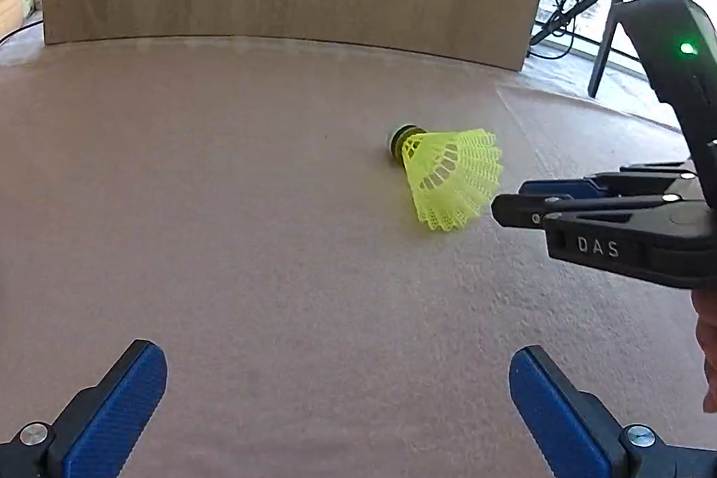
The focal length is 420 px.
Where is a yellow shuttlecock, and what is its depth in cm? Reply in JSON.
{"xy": [455, 170], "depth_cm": 22.9}
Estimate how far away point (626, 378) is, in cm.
18.6
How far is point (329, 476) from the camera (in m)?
0.141
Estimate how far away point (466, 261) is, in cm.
22.9
